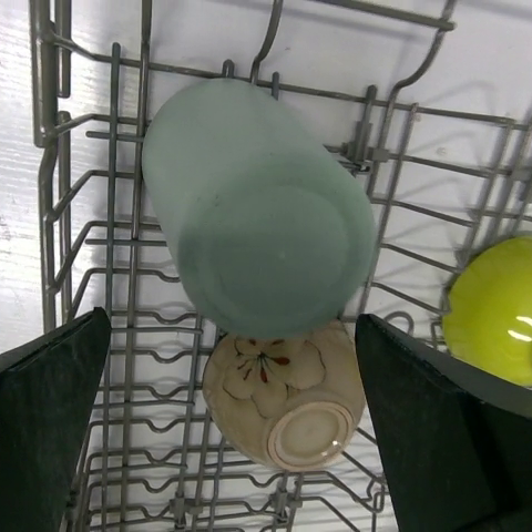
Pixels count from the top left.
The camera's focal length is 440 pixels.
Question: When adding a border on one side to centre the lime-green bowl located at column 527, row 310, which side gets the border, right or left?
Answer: Right

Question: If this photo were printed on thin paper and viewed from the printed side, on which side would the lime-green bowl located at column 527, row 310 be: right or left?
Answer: Right

